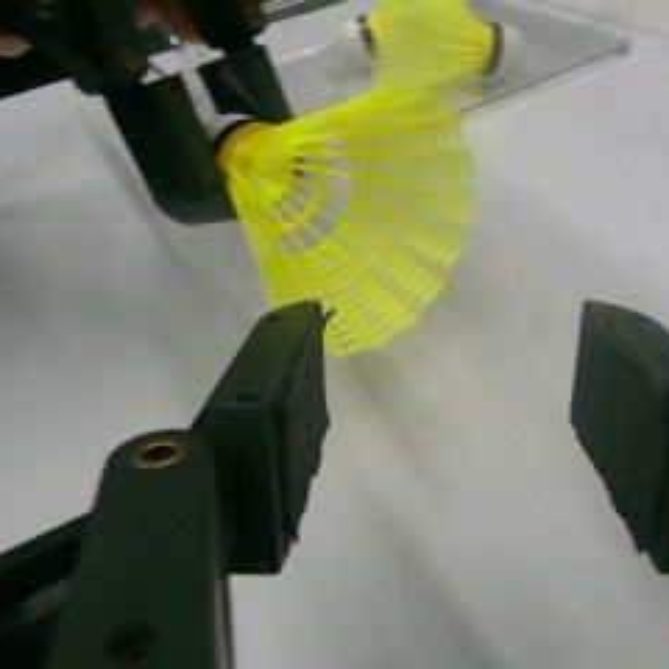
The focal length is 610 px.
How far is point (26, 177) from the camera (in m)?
0.316
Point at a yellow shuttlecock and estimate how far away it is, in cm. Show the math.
Location: (349, 177)
Edge pixels: (335, 107), (383, 342)
Size in the image = sqrt((383 - 335)**2 + (342 - 107)**2) = 240 px
Physical size ~ 6.2 cm
Depth = focal length * physical size / size in the image = 610 * 6.2 / 240 = 15.8 cm
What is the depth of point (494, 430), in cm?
17.1
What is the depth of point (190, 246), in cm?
25.4
